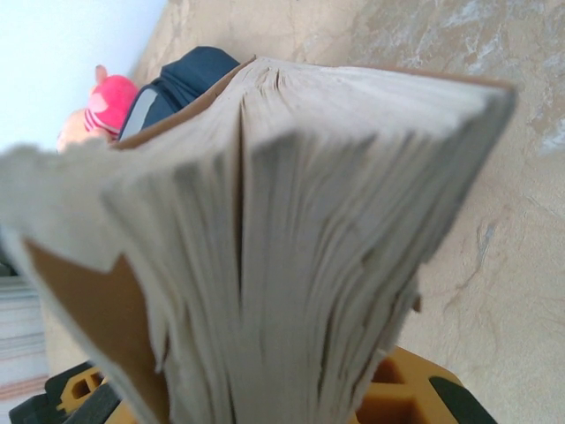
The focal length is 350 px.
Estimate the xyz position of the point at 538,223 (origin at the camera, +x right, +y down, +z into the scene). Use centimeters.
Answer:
(14.5, 0.8, 19.3)

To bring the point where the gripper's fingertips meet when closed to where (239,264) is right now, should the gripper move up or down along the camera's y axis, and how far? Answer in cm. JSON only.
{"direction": "up", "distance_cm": 2.6}

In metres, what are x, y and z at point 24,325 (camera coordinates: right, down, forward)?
(-0.615, 0.277, 0.827)

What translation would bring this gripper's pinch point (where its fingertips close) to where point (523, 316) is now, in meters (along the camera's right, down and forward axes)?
(0.137, 0.026, 0.101)

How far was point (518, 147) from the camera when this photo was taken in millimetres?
202

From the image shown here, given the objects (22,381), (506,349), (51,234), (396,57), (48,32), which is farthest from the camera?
(22,381)

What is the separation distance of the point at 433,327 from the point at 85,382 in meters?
0.24

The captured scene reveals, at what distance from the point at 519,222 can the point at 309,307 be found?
199 millimetres

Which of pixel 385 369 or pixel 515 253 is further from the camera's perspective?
pixel 515 253

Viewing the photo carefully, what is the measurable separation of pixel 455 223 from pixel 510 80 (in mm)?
91

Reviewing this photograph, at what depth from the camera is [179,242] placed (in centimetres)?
4.8

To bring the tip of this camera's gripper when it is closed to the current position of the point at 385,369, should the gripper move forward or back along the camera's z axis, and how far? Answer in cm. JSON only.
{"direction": "back", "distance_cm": 2.9}

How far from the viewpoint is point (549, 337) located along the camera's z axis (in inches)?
7.35

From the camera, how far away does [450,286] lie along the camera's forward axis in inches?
8.73

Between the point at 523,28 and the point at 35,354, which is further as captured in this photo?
the point at 35,354

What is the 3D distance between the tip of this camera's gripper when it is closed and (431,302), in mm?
170

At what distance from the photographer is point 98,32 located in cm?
55.3

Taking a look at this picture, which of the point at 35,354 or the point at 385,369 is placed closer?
the point at 385,369

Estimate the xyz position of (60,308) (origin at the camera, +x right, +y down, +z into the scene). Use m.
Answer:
(-0.031, 0.014, 0.049)

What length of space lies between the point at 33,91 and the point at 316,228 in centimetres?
70.9

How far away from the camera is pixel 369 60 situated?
274mm

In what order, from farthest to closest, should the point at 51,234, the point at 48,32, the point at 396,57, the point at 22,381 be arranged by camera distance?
the point at 22,381
the point at 48,32
the point at 396,57
the point at 51,234

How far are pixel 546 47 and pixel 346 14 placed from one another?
6.07 inches

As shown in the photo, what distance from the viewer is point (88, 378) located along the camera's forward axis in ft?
0.77

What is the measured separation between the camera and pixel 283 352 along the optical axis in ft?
0.17

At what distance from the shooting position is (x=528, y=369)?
19.2cm

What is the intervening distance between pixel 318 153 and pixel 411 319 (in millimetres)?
221
